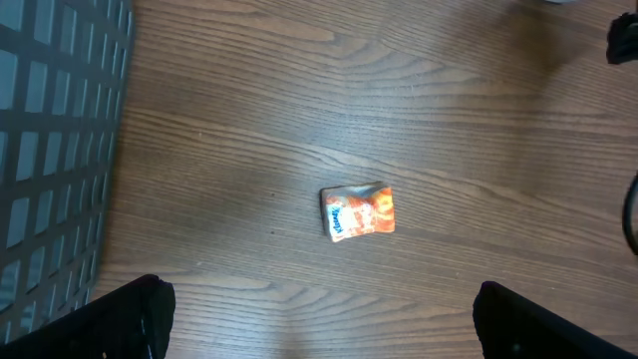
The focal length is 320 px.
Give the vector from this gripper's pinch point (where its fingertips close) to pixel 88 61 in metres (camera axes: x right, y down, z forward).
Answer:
(-0.160, -0.116, 0.126)

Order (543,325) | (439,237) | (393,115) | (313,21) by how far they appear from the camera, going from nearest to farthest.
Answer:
(543,325) → (313,21) → (393,115) → (439,237)

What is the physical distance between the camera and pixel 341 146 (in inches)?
14.22

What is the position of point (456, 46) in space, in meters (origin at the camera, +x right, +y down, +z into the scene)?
(0.154, -0.153, 0.367)

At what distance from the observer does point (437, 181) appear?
38.4 centimetres

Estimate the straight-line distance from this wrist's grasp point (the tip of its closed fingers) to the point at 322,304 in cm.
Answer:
30.8

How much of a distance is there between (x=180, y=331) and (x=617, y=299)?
0.58 m

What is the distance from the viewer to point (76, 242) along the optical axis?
256 millimetres

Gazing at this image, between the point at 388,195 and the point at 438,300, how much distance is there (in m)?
0.16

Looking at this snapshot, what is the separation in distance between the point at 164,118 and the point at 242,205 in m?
0.12

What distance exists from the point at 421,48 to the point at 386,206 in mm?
182

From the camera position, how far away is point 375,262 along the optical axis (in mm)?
385

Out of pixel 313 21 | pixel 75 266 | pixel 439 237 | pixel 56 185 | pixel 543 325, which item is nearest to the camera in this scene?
pixel 543 325

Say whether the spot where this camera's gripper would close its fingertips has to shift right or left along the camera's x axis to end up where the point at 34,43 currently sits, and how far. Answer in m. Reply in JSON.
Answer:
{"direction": "left", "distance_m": 0.143}

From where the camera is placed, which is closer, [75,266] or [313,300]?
[75,266]

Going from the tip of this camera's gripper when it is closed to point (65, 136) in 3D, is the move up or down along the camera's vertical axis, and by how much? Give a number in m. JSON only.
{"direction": "up", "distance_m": 0.063}

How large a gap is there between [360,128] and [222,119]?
14.9 centimetres

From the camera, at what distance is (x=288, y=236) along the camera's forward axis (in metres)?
0.36

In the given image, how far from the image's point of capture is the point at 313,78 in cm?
34.8

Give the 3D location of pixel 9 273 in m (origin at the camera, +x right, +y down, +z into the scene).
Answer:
(-0.169, 0.050, 0.174)

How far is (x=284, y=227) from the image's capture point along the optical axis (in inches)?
14.31

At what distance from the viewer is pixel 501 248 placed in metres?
0.41

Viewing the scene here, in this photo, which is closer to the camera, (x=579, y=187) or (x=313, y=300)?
(x=313, y=300)

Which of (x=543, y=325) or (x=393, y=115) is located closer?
(x=543, y=325)

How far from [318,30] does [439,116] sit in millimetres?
166

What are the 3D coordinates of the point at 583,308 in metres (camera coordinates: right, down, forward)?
(0.360, 0.175, 0.439)

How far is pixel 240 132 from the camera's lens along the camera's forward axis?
34.4 centimetres
